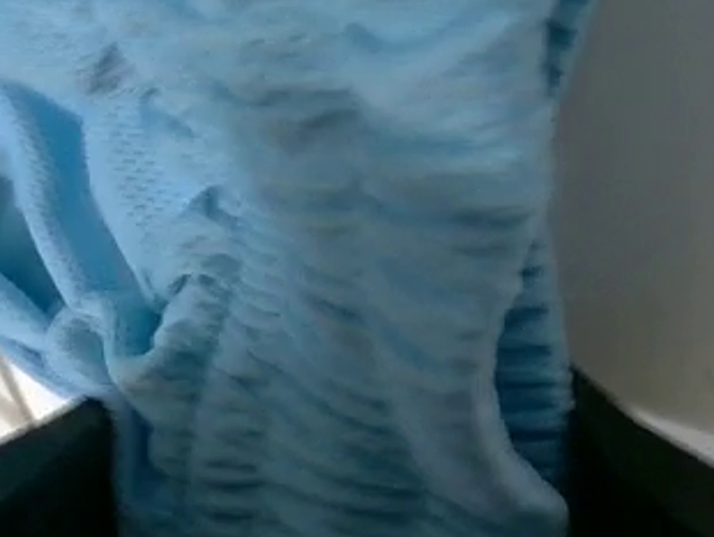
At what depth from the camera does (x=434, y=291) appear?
0.298ft

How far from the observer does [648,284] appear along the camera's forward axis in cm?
12.5

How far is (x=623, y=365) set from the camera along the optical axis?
135 millimetres

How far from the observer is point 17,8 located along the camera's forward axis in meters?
0.130

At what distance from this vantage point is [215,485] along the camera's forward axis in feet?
0.346

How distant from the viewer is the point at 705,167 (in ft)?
0.363

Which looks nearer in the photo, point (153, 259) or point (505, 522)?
point (505, 522)

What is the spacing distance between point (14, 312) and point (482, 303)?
12.2cm

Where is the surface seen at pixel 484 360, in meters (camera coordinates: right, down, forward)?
(0.013, 0.009, 0.093)

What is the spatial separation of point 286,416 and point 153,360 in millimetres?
21

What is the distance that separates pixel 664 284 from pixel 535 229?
42 millimetres

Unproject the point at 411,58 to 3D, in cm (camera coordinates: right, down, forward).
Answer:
(0.5, -2.0, 8.5)

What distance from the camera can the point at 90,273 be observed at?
0.501 feet

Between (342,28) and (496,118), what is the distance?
1.8 cm

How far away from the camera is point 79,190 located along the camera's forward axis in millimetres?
153

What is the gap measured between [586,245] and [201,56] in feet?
0.200

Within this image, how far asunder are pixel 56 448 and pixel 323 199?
4.0cm

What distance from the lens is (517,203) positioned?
0.087 meters

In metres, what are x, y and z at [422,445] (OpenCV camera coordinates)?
(0.007, 0.019, 0.095)

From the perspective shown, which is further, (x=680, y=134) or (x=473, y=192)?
(x=680, y=134)

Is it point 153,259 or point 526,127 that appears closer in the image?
point 526,127
